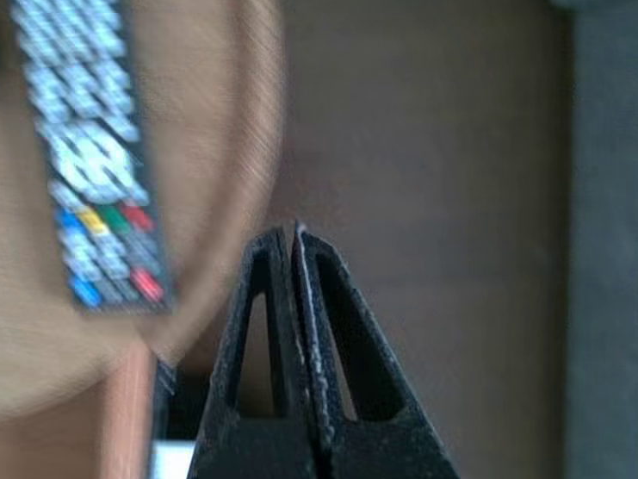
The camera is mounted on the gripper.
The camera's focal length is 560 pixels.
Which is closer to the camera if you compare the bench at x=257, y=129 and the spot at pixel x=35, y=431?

bench at x=257, y=129

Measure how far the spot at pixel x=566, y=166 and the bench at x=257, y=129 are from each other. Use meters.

0.693

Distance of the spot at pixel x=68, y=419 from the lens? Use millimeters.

400

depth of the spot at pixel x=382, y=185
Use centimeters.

85.4

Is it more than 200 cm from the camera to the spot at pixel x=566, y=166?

no

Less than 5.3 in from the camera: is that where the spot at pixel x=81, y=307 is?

no

